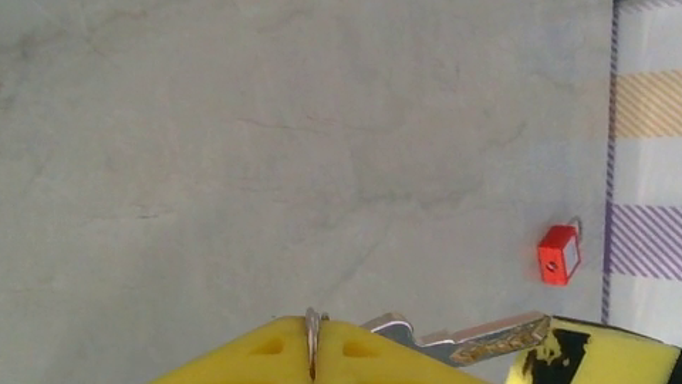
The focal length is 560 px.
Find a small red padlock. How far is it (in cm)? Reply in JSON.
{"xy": [559, 249], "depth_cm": 49.0}
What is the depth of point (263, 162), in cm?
26.8
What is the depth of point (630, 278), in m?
0.687
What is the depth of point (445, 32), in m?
0.395
